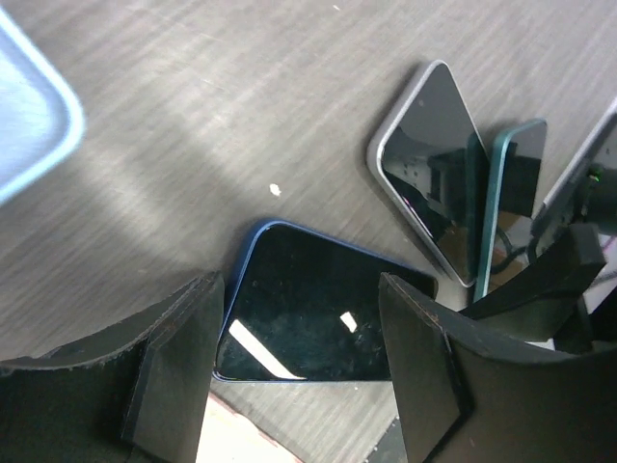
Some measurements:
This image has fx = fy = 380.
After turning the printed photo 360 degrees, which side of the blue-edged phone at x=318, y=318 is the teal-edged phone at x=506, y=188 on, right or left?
right
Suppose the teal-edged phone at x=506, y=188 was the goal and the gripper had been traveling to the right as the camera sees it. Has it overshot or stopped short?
stopped short
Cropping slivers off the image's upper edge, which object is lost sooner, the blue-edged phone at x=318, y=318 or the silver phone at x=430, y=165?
the silver phone
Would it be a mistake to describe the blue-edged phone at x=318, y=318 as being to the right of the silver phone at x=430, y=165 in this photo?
yes
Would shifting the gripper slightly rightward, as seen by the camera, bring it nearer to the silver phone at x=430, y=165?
yes
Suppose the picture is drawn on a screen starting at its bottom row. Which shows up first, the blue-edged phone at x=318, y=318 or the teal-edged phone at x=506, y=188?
the blue-edged phone
